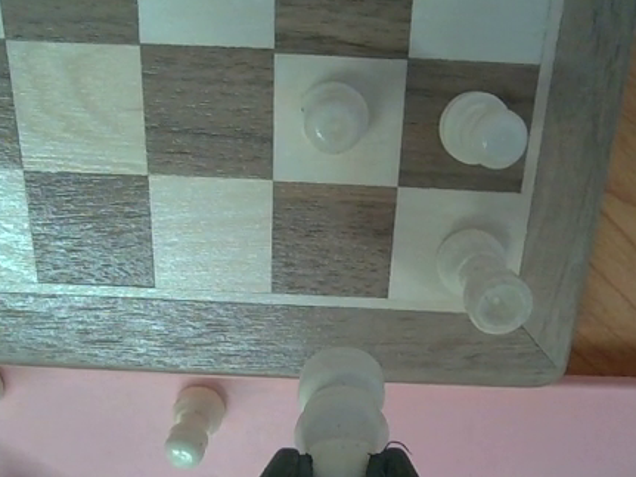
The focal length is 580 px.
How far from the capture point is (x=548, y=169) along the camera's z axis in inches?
5.53

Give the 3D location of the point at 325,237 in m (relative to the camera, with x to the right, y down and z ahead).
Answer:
(0.002, 0.000, 0.147)

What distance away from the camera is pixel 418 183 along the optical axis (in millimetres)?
142

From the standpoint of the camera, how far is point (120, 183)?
145mm

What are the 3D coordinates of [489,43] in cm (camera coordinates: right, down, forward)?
(3.9, -4.4, 13.3)

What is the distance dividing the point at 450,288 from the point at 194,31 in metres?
0.09

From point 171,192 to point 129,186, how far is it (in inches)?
0.42

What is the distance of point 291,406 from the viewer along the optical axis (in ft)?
0.61

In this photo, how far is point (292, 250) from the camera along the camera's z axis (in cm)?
14.8

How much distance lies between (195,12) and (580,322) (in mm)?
142

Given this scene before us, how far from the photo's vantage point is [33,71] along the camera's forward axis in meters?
0.14

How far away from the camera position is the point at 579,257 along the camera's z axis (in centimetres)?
14.7

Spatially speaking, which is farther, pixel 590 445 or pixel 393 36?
pixel 590 445

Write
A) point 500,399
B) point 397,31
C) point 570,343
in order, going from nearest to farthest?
point 397,31 < point 570,343 < point 500,399

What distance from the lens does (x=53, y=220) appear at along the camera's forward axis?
148 mm

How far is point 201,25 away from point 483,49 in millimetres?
64

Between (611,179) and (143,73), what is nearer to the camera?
(143,73)

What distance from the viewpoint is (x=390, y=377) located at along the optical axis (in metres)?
0.16

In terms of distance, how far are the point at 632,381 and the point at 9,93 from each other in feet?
0.62

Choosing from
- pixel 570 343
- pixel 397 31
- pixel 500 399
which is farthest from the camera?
pixel 500 399

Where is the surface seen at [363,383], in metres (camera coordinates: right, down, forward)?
(0.009, 0.028, 0.108)
